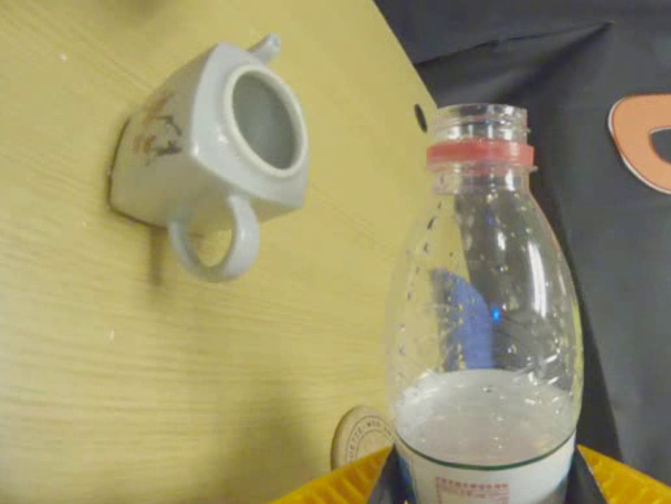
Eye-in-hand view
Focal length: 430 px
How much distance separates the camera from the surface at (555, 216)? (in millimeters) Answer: Somewhere near 635 millimeters.
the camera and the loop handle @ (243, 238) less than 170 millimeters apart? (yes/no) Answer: Yes
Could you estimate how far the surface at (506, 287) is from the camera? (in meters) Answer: Estimated at 0.090 meters.
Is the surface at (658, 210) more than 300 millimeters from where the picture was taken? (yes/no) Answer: Yes
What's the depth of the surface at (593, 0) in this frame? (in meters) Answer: Around 0.800 meters.
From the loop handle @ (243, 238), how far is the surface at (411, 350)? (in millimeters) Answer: The distance is about 53 millimeters.
